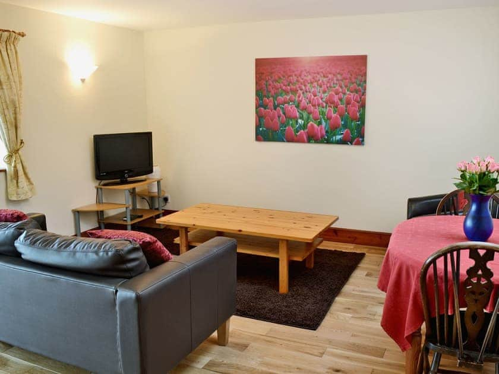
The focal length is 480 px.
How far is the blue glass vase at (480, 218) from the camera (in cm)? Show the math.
Opposite edges: (478, 194), (478, 241)
True size: about 24.5 cm
Size in pixels = 241 - 194 = 47 px
Distance from the camera = focal length * true size / size in pixels = 480 * 24.5 / 47 = 250.2 cm
